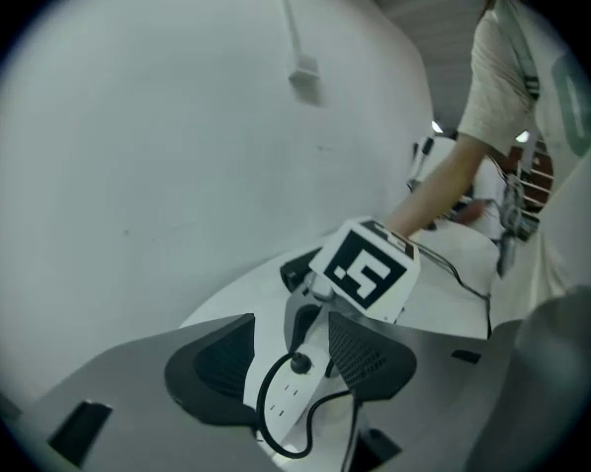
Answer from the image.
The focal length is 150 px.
Depth check: which is nearer the camera, the spot at pixel [211, 281] or the spot at pixel [363, 225]? Answer in JSON.
Answer:
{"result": "spot at pixel [363, 225]"}
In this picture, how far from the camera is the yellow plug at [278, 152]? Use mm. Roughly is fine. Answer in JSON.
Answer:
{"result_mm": null}
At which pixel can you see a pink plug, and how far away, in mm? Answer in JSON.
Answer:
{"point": null, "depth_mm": null}
How far away from the viewer does the plug at [298, 361] sit? Use mm. Roughly is fine. Answer in JSON.
Answer:
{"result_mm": 158}
